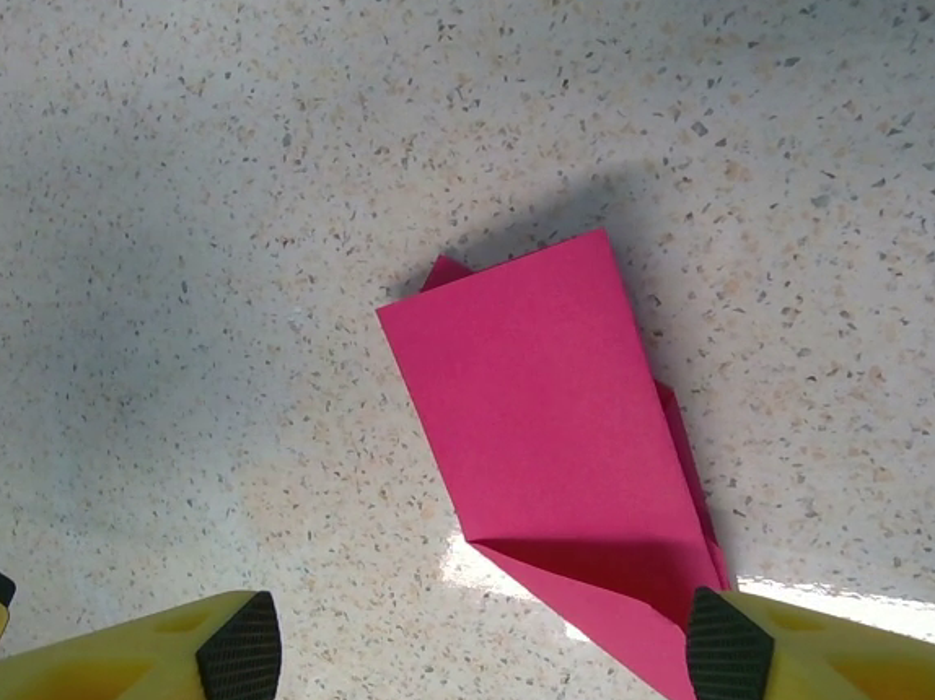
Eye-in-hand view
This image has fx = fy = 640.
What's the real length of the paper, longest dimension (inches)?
6.1 inches.
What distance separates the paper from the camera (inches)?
8.4 inches.
